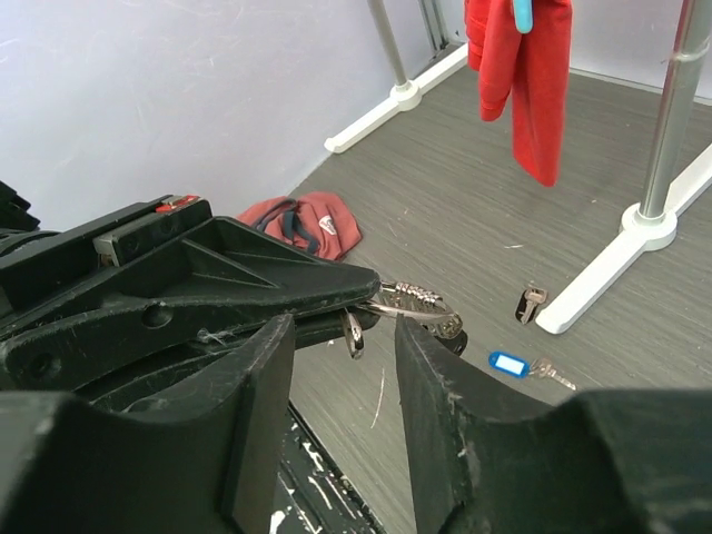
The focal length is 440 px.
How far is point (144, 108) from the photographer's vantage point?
0.690 m

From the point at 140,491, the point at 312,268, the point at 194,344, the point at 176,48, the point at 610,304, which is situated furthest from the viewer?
the point at 176,48

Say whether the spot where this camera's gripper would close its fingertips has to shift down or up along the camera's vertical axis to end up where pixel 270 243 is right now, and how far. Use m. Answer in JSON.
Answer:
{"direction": "up", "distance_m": 0.030}

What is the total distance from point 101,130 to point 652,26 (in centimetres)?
82.0

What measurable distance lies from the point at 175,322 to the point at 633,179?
0.638m

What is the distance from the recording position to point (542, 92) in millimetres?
383

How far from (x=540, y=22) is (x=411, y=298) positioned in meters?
0.275

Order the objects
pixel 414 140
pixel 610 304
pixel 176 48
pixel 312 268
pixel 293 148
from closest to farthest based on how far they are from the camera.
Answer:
pixel 312 268 < pixel 610 304 < pixel 176 48 < pixel 414 140 < pixel 293 148

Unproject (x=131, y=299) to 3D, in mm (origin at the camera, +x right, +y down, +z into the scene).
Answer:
(-72, 9, 143)

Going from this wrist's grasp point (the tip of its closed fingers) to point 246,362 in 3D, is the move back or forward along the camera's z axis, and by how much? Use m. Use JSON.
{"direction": "back", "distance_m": 0.050}

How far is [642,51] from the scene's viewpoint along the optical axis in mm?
639

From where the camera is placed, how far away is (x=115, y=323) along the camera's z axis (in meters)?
0.131

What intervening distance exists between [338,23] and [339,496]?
780 mm

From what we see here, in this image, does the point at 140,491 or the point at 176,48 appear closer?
the point at 140,491

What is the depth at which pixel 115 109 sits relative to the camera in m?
0.668

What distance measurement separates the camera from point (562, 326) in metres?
0.504

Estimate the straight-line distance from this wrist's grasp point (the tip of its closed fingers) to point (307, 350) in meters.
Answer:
0.513

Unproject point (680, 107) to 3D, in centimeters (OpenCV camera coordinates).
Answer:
(28.9, -14.4, 37.8)

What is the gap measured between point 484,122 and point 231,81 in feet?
1.443

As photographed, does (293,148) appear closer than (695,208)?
No

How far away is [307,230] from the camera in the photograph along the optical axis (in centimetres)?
71.4

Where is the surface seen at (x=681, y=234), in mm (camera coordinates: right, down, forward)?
(400, -46, 522)

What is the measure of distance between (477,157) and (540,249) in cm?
20.7

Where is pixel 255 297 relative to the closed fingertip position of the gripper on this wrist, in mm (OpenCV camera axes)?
(-31, -9, 5)

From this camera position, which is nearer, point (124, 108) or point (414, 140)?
point (124, 108)

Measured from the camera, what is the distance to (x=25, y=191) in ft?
2.156

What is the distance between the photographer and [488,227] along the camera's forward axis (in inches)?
25.03
